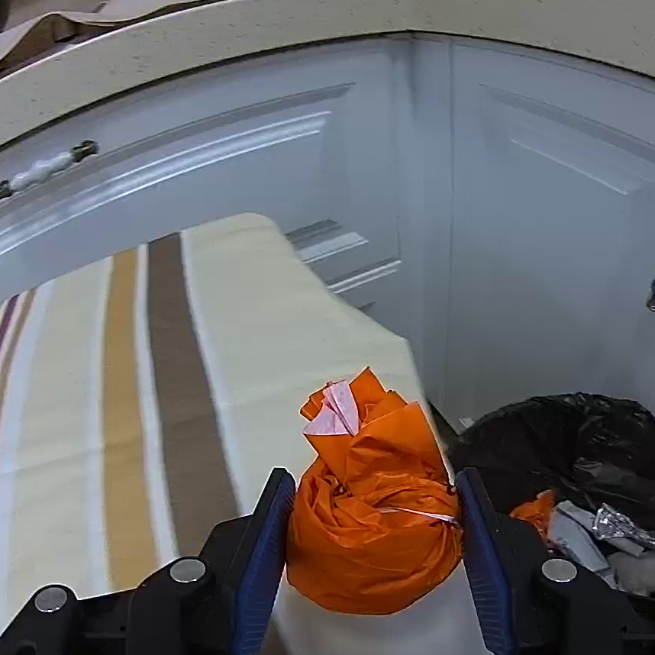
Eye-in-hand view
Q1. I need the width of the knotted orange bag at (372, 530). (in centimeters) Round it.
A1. Somewhere near 4 centimeters.

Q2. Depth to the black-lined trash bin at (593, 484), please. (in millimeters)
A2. That's 419 millimeters.

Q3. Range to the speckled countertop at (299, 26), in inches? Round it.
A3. It's about 14 inches away.

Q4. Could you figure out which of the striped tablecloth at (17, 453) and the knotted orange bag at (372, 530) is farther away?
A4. The striped tablecloth, I'd say.

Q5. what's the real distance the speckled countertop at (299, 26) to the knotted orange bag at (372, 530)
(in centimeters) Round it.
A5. Close to 46 centimeters.

